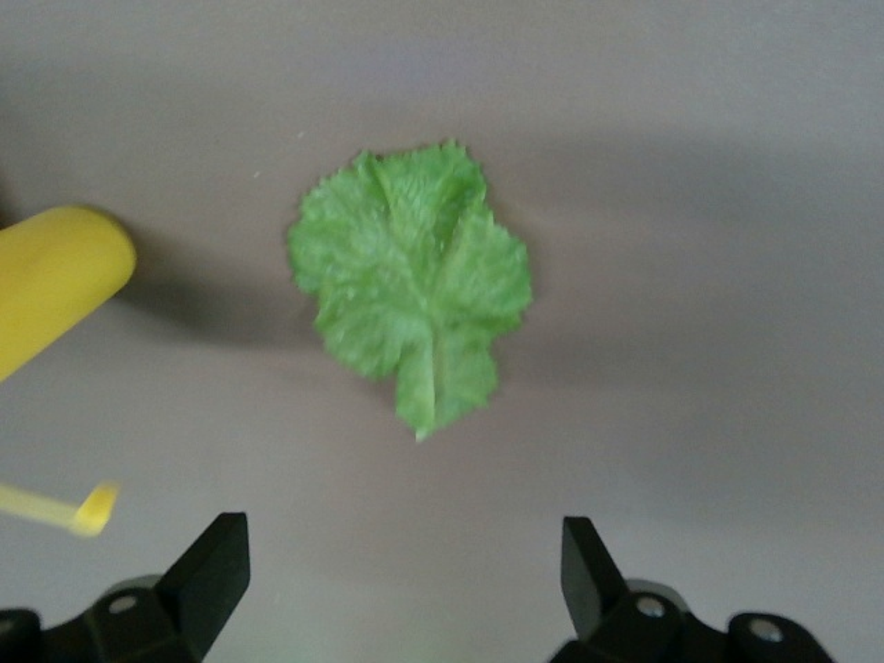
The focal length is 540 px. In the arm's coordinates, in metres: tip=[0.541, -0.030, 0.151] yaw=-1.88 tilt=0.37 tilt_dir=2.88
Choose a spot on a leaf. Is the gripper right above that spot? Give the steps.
Leaf: at (408, 297)
Going straight down, the gripper lands at: (416, 335)
Offset right in the image ≈ -0.003 m
Offset up in the image ≈ 0.020 m
Image right, in the arm's axes = (cos(yaw), sin(yaw)) = (cos(-1.88), sin(-1.88)) = (-0.304, -0.953)
Image up, in the arm's axes = (-sin(yaw), cos(yaw)) = (0.953, -0.304)
Move = offset right × image right + offset up × image up = -0.003 × (-0.304, -0.953) + 0.020 × (0.953, -0.304) = (0.020, -0.003) m
Target = tip + move = (0.541, -0.030) + (0.020, -0.003) = (0.561, -0.033) m
Length of the move = √(0.020² + (-0.003)²) = 0.02022 m
Lined up (within 0.02 m)? 0.02022 ≥ 0.02, so no
